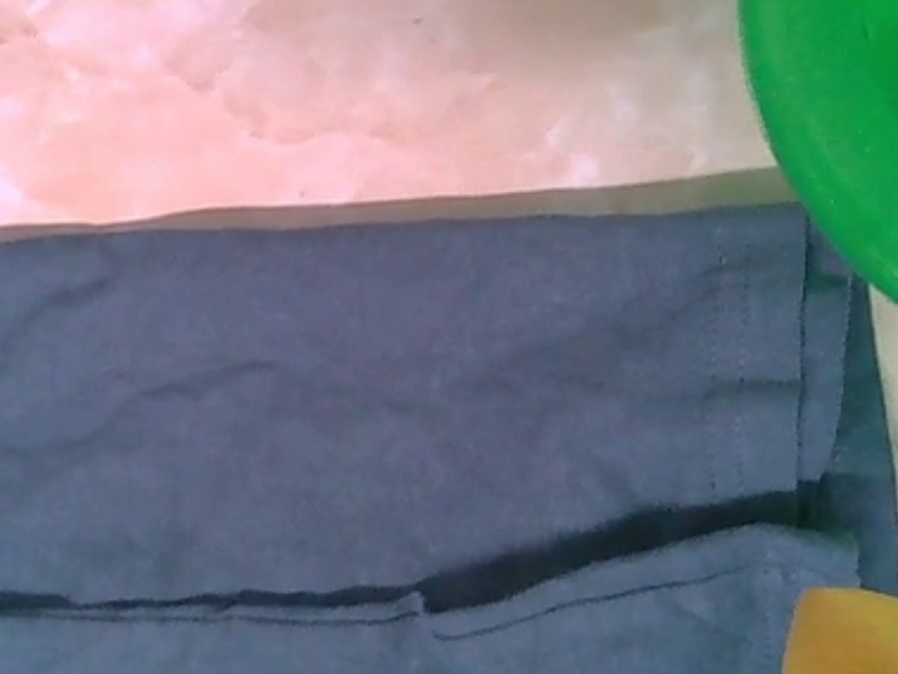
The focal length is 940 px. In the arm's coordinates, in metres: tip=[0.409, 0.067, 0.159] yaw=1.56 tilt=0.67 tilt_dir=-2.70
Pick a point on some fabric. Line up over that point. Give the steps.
Fabric: pixel (388, 530)
Where the gripper would land: (564, 508)
Offset right in the picture ≈ -0.045 m
Offset up in the picture ≈ -0.006 m
Picture right, in the arm's axes = (cos(yaw), sin(yaw)) = (cos(1.56), sin(1.56)) = (0.011, 1.000)
Picture up, in the arm's axes = (-sin(yaw), cos(yaw)) = (-1.000, 0.011)
Move = offset right * picture right + offset up * picture up = -0.045 * (0.011, 1.000) + (-0.006) * (-1.000, 0.011) = (0.006, -0.045) m
New position = tip + move = (0.409, 0.067) + (0.006, -0.045) = (0.415, 0.022) m
Length of the move = sqrt(0.006^2 + (-0.045)^2) = 0.045 m
Lined up before moving (within 0.02 m)? 0.045 >= 0.02, so no
